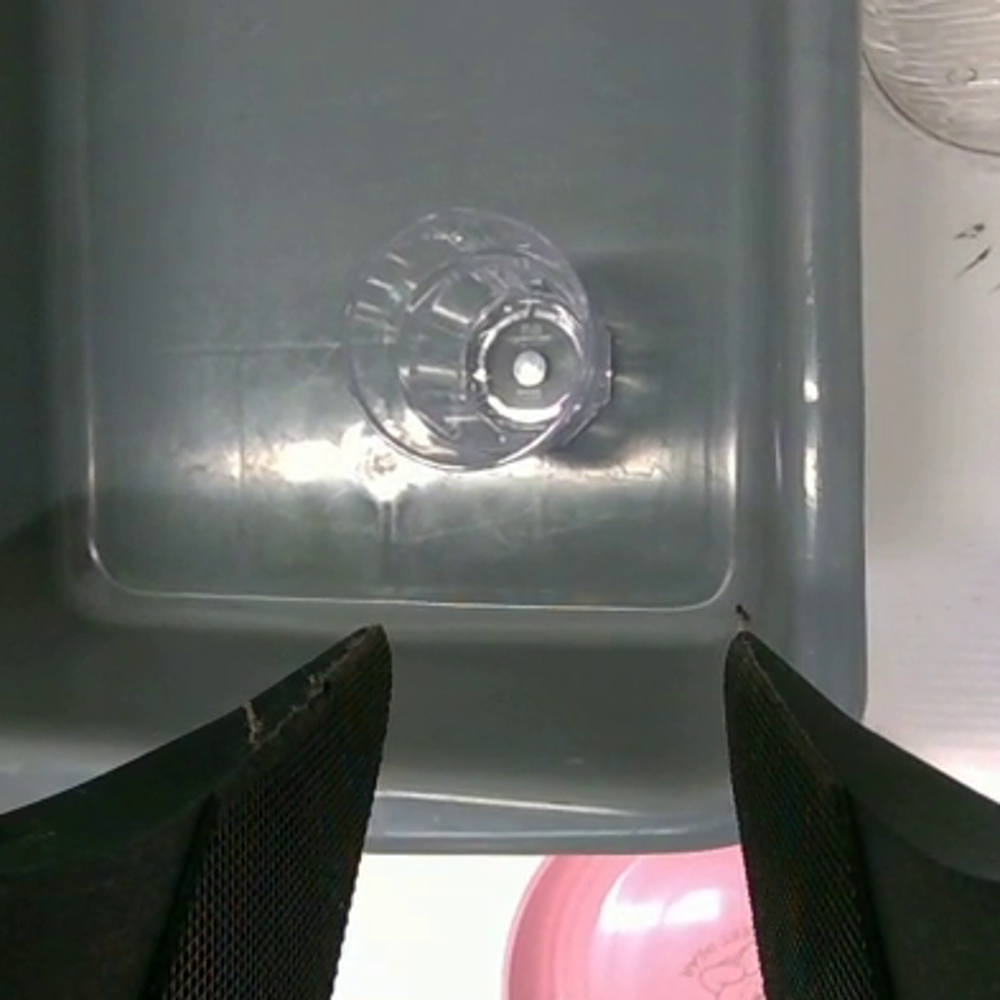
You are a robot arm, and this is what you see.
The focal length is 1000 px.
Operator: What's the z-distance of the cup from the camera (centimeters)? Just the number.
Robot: 40.7
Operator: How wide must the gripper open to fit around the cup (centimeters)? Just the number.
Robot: 10.7
